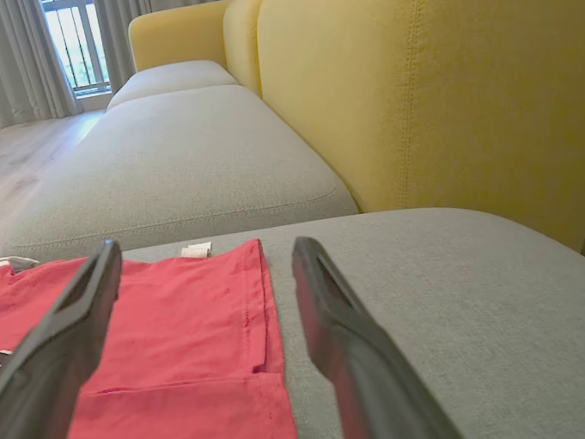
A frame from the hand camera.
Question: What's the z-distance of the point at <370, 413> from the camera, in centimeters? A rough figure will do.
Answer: 7

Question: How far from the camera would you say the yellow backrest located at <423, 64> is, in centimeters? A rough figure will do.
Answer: 55

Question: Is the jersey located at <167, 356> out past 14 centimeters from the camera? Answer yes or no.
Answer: yes

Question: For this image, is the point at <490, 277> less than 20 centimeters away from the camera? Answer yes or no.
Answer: no

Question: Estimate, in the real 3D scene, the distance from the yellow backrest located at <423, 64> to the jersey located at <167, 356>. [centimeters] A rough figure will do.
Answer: 46

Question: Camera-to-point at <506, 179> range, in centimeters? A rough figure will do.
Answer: 63

